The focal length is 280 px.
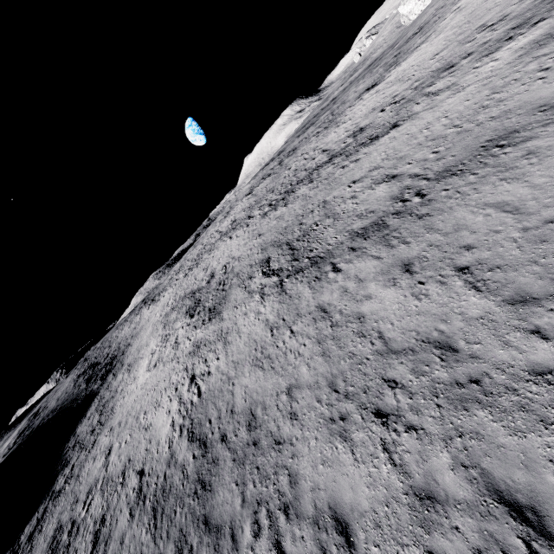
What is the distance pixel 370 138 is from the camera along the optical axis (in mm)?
25016

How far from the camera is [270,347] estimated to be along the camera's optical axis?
14859 mm

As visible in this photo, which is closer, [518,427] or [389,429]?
[518,427]

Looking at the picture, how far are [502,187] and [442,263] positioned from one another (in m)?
4.00

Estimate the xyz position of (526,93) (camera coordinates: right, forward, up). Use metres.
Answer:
(12.11, 13.44, 8.92)

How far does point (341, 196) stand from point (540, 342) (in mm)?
16291

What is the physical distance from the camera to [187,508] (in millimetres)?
11438

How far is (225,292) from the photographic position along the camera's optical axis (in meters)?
26.3

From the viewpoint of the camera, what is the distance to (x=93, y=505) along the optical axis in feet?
56.5

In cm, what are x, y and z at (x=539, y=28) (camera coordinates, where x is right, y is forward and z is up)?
(1505, 1587, 1421)

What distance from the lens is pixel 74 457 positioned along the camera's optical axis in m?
27.3

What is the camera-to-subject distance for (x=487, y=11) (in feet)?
74.2

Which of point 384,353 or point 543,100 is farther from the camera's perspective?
point 543,100

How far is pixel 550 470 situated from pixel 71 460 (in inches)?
1451

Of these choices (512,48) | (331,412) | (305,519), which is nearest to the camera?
(305,519)

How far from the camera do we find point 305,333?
13562mm

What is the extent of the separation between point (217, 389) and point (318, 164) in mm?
26916

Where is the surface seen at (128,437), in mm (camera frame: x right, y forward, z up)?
(-10962, 20453, -11856)

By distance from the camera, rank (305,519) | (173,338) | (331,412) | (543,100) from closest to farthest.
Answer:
(305,519) → (331,412) → (543,100) → (173,338)

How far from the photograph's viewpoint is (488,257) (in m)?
9.50

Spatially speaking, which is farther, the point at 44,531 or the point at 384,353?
the point at 44,531

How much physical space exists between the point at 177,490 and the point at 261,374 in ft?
20.5

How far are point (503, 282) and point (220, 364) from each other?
1480 centimetres
